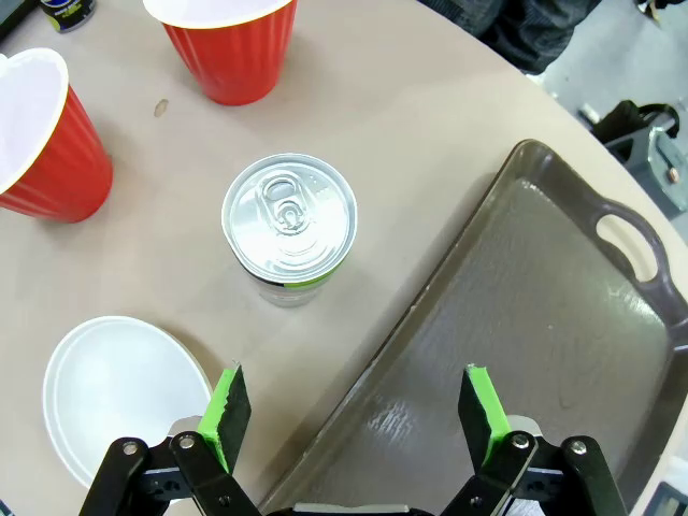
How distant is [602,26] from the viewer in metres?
1.433

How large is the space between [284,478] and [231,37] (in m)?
0.250

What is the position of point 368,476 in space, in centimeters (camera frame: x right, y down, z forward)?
(1.2, 13.8, 23.2)

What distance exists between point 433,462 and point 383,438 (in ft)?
0.135

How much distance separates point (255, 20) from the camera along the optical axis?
0.172 meters

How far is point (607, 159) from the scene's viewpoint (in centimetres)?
30.4

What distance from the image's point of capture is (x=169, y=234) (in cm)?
24.6

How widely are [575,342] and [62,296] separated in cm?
38.7

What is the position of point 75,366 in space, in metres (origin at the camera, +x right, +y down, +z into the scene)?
(-0.172, 0.063, 0.198)

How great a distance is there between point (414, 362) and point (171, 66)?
294 mm

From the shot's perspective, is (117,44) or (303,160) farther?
(117,44)

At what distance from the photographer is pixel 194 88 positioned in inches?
10.45

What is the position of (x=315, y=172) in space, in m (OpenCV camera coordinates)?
(-0.013, -0.036, 0.145)

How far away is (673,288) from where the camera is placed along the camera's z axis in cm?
27.2

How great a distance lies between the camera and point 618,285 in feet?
0.922

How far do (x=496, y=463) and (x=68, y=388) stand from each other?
9.60 inches

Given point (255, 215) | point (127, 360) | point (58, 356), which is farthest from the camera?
point (127, 360)

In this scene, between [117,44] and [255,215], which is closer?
[255,215]

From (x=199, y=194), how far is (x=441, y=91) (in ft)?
0.668

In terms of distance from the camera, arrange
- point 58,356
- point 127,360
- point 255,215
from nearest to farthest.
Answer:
point 255,215 → point 58,356 → point 127,360

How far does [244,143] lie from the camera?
0.862ft

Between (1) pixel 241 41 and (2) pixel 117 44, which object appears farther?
(2) pixel 117 44

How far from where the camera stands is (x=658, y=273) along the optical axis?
0.284 meters
